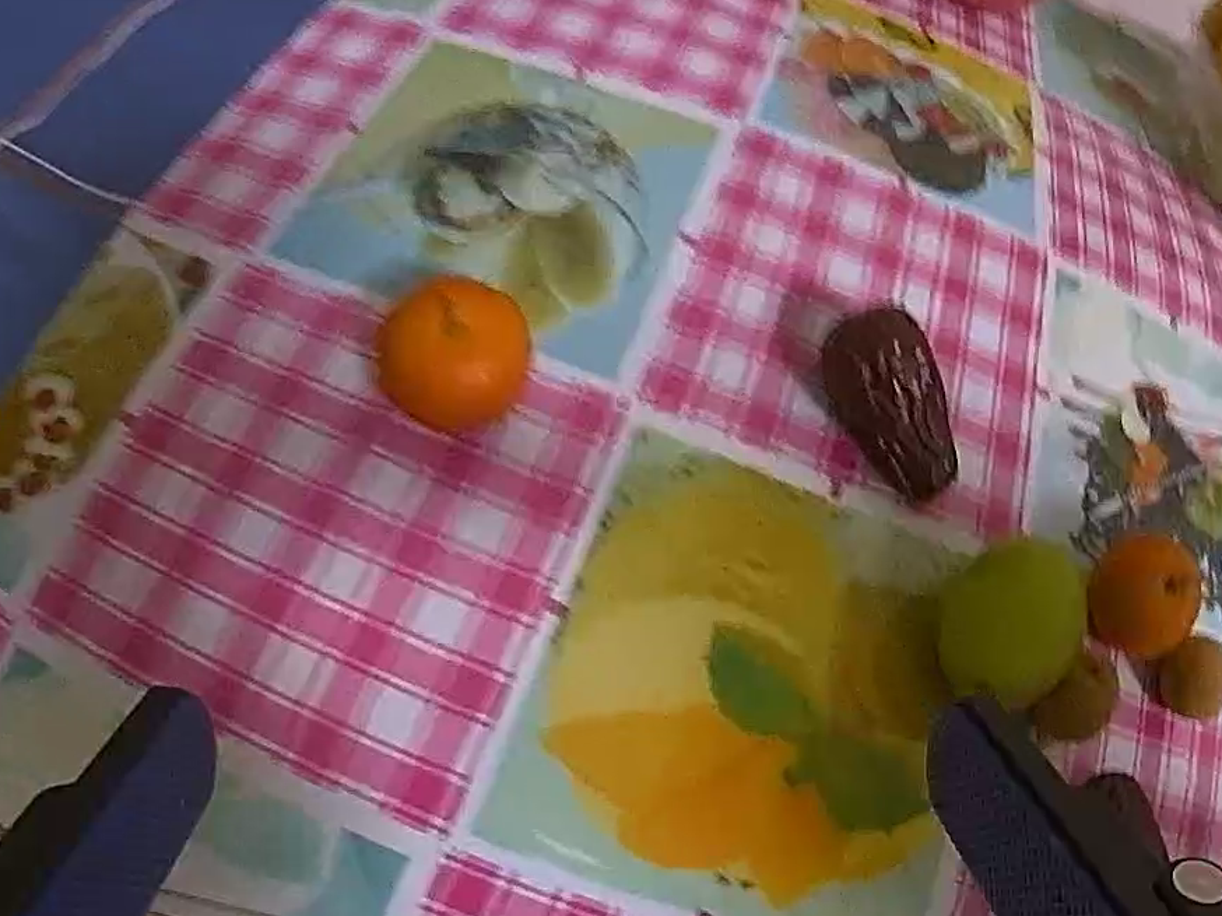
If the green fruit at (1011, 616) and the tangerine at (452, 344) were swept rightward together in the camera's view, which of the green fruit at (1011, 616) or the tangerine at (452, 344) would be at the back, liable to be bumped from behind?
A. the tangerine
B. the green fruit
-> A. the tangerine
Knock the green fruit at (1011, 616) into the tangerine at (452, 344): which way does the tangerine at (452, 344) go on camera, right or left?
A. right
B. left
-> B. left
